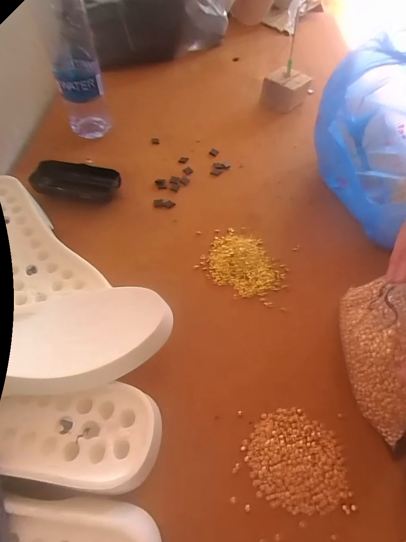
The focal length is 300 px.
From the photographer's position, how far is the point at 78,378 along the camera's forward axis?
212 mm

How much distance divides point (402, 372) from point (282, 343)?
0.392 feet

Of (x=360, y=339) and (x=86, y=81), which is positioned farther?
(x=86, y=81)

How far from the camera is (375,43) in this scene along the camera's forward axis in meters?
0.28

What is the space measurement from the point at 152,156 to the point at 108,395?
1.181 feet

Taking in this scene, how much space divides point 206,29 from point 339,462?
0.82 m

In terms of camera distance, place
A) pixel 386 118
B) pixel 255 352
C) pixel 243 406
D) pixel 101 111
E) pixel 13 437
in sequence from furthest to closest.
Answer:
pixel 101 111, pixel 386 118, pixel 255 352, pixel 243 406, pixel 13 437

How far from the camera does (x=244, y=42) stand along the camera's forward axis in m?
0.72

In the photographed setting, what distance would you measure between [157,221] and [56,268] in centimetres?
13.5

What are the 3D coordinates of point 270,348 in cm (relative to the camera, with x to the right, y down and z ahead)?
(6.7, 7.6, 29.4)

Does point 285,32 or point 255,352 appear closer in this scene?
point 255,352

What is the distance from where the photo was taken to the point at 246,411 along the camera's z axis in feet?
0.86

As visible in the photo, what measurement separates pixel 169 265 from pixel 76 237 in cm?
11.7

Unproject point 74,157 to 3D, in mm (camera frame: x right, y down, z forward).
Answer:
(-195, -173, 453)

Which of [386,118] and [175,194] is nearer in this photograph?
[175,194]

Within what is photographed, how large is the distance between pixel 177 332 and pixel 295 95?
1.578 ft

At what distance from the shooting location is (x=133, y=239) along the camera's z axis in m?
0.36

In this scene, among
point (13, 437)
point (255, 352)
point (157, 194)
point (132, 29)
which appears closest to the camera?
point (13, 437)

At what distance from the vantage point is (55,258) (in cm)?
31.0

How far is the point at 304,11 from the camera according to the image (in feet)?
2.74

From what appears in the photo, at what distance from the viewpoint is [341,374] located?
28.9cm

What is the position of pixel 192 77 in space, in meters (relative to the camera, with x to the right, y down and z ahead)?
(-0.021, -0.407, 0.627)

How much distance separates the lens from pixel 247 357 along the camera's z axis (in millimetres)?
287
